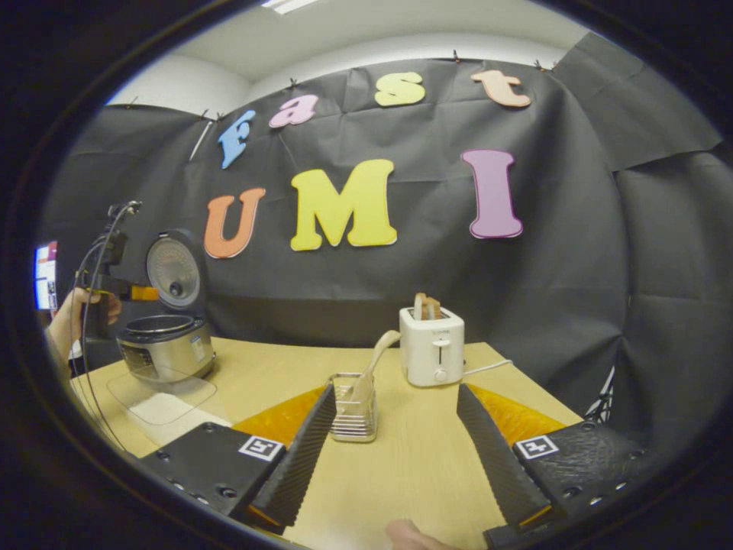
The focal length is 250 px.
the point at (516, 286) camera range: 62.1 cm
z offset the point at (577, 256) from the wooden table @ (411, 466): 29.8 cm
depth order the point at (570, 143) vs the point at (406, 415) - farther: the point at (570, 143)
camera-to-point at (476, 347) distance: 66.4 cm
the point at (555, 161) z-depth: 53.3 cm
